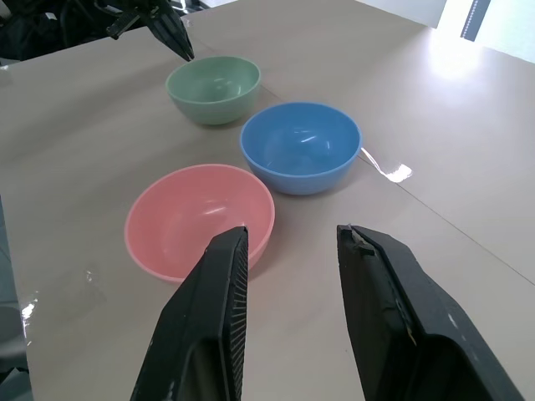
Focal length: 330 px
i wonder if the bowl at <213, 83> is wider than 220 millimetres no
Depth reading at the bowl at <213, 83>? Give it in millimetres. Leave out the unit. 502
